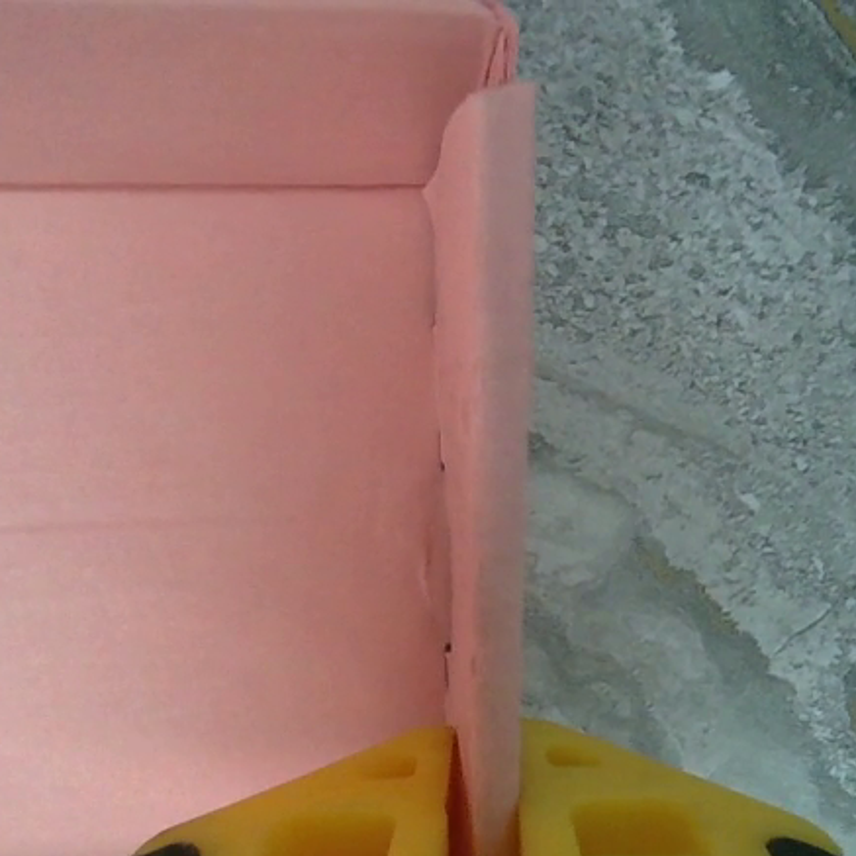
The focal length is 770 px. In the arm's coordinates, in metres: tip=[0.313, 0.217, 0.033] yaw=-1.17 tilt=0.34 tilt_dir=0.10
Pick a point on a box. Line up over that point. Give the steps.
Box: pixel (190, 255)
Spot straight below the gripper: (483, 760)
Gap right in the picture ≈ -0.033 m
Gap up in the picture ≈ 0.062 m
Picture right, in the arm's axes = (cos(yaw), sin(yaw)) = (cos(-1.17), sin(-1.17)) = (0.390, -0.921)
Picture up, in the arm's axes = (-sin(yaw), cos(yaw)) = (0.921, 0.390)
Move = gap right · picture right + gap up · picture up = -0.033 · (0.390, -0.921) + 0.062 · (0.921, 0.390) = (0.044, 0.055) m
New position = tip + move = (0.313, 0.217) + (0.044, 0.055) = (0.357, 0.272) m
Length of the move = √(0.044² + 0.055²) = 0.070 m
Already lined up (within 0.02 m)? 0.070 ≥ 0.02, so no
